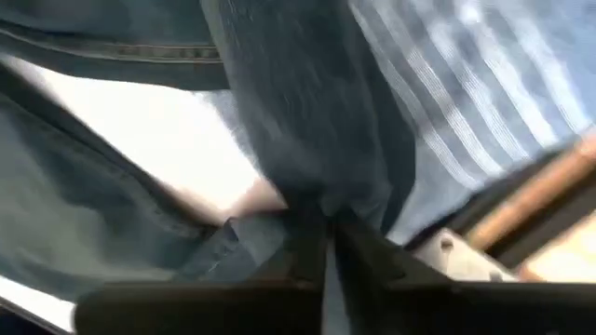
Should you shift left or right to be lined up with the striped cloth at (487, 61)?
right
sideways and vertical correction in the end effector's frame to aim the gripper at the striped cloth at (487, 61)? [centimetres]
9.3 centimetres to the right and 5.3 centimetres up
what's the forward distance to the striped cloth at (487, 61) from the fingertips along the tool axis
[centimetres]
8.1 centimetres
